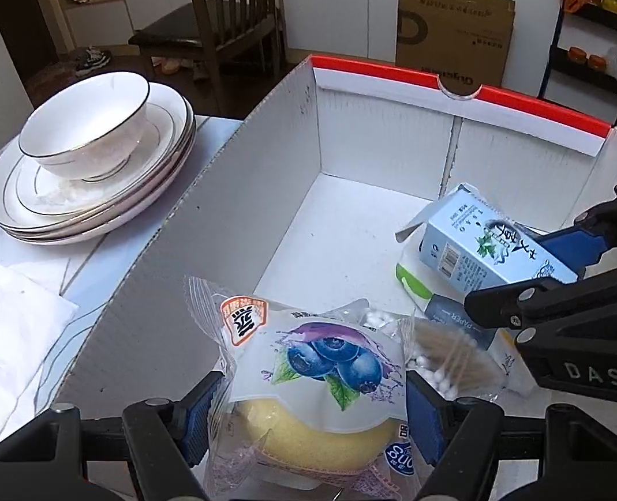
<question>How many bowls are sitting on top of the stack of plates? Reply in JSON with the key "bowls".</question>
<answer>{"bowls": 1}</answer>
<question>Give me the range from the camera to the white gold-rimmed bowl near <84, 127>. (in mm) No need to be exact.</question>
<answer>324 mm</answer>
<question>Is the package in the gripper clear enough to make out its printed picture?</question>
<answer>Yes, the package is in good enough focus for its printed picture to be seen clearly.</answer>
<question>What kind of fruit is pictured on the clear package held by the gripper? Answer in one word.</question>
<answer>Blueberries</answer>
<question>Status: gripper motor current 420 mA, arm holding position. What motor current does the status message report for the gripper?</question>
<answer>The status message reports a gripper motor current of 420 mA.</answer>
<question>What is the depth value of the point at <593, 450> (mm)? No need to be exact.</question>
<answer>70 mm</answer>
